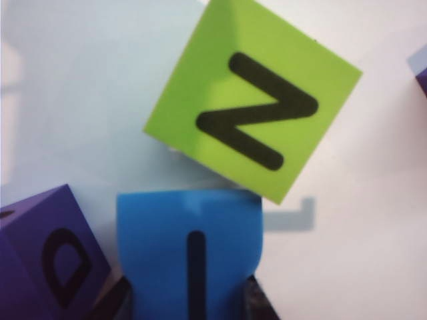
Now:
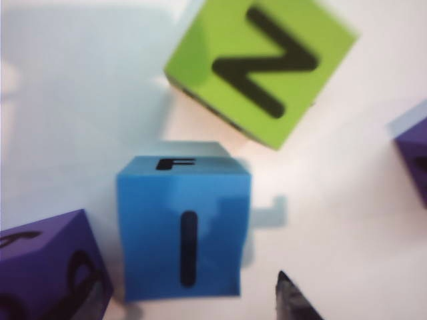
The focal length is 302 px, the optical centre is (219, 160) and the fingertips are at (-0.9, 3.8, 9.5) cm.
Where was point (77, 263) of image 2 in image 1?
[59, 242]
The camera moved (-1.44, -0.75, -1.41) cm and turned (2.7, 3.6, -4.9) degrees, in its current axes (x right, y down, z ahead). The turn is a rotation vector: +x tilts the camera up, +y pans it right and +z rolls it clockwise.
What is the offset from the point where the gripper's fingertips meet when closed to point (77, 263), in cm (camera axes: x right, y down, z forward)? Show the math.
Match in image 1: (59, 242)
Lens distortion: small
Corrected for the turn = (59, 242) rotated by (-2.7, -3.6, 4.9) degrees = (24, 245)
Disparity in x = 24 - 77 = -53 px
Pixels from centre = 24 - 219 = -195 px
Depth = (focal length * move right - pixels from centre * move ahead) / disparity = (302 * (-1.44) - (-195) * (-1.41)) / (-53) = (-434.88 - 274.95) / (-53) = -709.83 / (-53) = 13.4 cm
Right of the camera = (x - centre x) * depth / focal length = (77 - 219) * 13.4 / 302 = -6.3 cm
Down from the camera = (y - centre y) * depth / focal length = (263 - 160) * 13.4 / 302 = 4.6 cm
Offset = (right, down, depth) - fingertips = (-6.3, 4.6, 13.4) - (-0.9, 3.8, 9.5) = (-5.4, 0.8, 3.9) cm
Between the fingers? no
